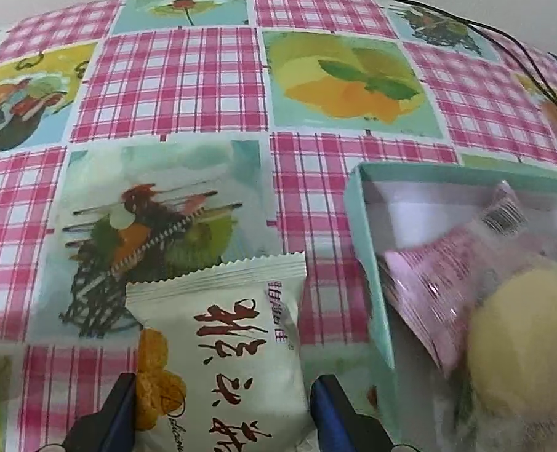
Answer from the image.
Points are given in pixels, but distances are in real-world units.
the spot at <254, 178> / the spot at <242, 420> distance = 0.131 meters
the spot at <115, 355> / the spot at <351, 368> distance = 0.103 meters
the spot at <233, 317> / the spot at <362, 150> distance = 0.143 meters
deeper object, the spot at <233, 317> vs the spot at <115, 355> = The spot at <115, 355>
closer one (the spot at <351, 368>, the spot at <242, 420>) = The spot at <242, 420>
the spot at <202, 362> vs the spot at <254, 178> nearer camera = The spot at <202, 362>
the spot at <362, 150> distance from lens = 0.217 meters
